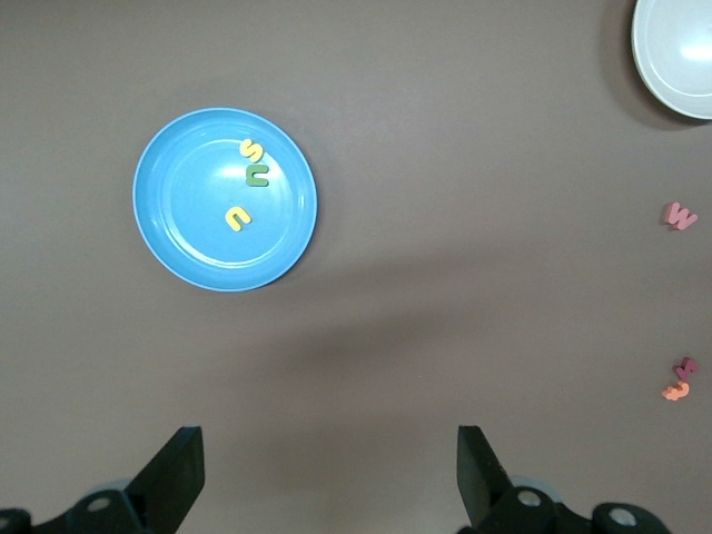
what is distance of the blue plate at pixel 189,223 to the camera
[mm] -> It's about 486 mm away.
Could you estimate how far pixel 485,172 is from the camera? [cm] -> Around 49.3 cm.
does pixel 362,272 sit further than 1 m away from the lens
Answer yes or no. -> No.
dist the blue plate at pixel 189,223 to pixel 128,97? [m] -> ~0.149 m
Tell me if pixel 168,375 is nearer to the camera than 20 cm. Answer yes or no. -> No.
